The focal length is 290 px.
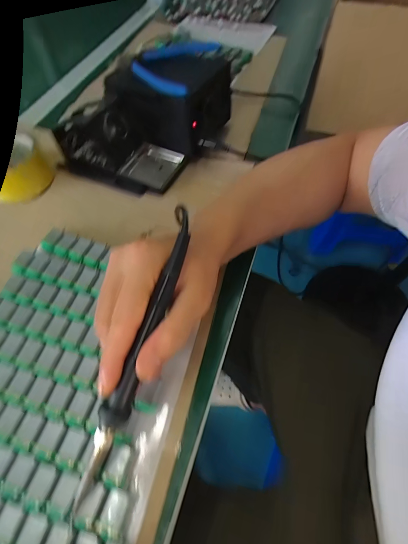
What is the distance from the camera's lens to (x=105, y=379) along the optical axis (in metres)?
0.189

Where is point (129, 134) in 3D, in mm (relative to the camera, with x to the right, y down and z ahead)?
(-104, -192, 402)

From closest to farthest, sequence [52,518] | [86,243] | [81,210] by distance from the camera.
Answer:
[52,518]
[86,243]
[81,210]

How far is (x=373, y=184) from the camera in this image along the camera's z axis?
0.302 m

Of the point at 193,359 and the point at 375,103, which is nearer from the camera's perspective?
the point at 193,359

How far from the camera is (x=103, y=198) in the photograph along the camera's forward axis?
0.375 meters

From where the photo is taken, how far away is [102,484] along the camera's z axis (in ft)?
0.698

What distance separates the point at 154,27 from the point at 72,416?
77.9 cm

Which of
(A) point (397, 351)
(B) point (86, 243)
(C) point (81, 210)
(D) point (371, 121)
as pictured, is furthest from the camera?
(D) point (371, 121)

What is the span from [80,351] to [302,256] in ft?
3.355

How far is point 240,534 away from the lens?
1.079 feet

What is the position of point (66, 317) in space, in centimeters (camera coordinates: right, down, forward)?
(-13.3, 4.4, 27.9)

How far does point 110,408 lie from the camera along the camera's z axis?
0.636ft

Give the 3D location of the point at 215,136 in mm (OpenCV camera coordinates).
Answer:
(16, -181, 385)

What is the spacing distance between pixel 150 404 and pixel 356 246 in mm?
1060

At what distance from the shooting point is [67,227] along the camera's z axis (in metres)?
0.358

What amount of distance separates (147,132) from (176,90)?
80 mm

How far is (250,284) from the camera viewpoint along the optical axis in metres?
0.512

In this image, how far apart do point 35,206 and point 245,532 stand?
467mm

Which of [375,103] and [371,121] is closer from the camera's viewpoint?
[375,103]

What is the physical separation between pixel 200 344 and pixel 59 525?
16.4 cm

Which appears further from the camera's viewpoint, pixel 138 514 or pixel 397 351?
pixel 397 351

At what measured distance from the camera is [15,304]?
286 mm
